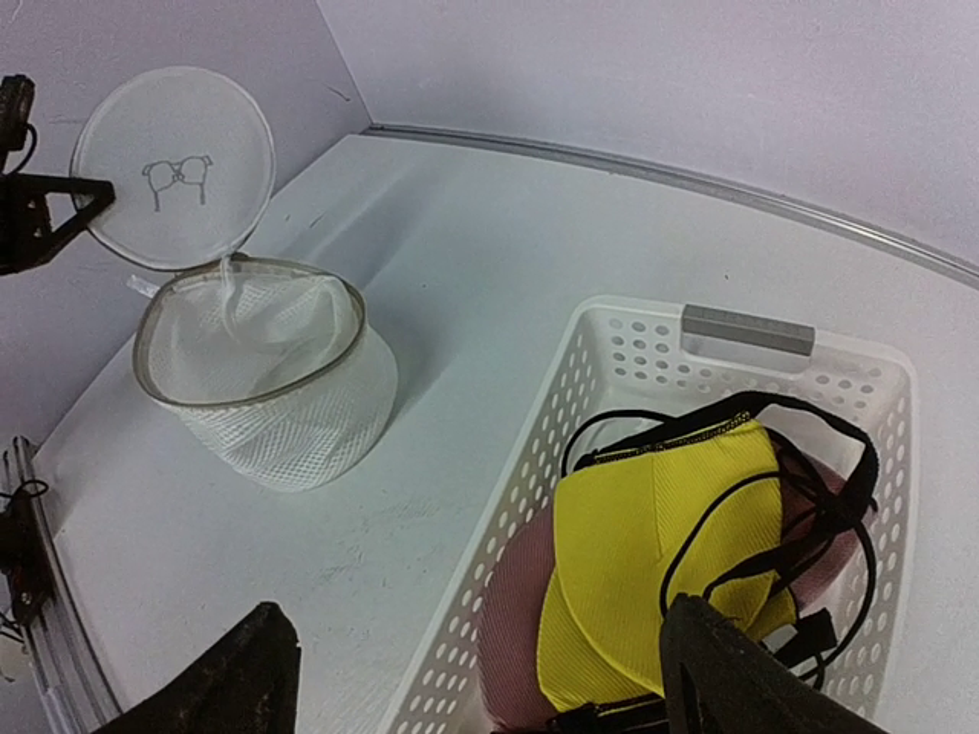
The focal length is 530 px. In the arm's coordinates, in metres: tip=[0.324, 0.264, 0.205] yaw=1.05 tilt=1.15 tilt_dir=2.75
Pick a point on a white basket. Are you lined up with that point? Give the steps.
White basket: at (627, 350)
Where the gripper would land if it went straight down: (571, 681)
Error right in the picture ≈ 0.052 m
Error up in the picture ≈ 0.193 m
Picture right, in the arm's axes = (cos(yaw), sin(yaw)) = (cos(1.05), sin(1.05)) = (0.498, 0.867)
Picture up, in the arm's axes = (-sin(yaw), cos(yaw)) = (-0.867, 0.498)
Move = error right · picture right + error up · picture up = 0.052 · (0.498, 0.867) + 0.193 · (-0.867, 0.498) = (-0.141, 0.141) m
Target = tip + move = (0.324, 0.264) + (-0.141, 0.141) = (0.183, 0.405) m
Distance to move = √((-0.141)² + 0.141²) = 0.199 m
Lined up (within 0.02 m)? 0.199 ≥ 0.02, so no
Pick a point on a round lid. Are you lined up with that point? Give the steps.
Round lid: at (178, 138)
Where the gripper would land if it went straight down: (571, 681)
Error right in the picture ≈ -0.226 m
Error up in the picture ≈ 0.319 m
Picture right, in the arm's axes = (cos(yaw), sin(yaw)) = (cos(1.05), sin(1.05)) = (0.498, 0.867)
Picture up, in the arm's axes = (-sin(yaw), cos(yaw)) = (-0.867, 0.498)
Move = error right · picture right + error up · picture up = -0.226 · (0.498, 0.867) + 0.319 · (-0.867, 0.498) = (-0.389, -0.037) m
Target = tip + move = (0.324, 0.264) + (-0.389, -0.037) = (-0.065, 0.227) m
Distance to move = √((-0.389)² + (-0.037)²) = 0.391 m
Lined up (within 0.02 m)? 0.391 ≥ 0.02, so no
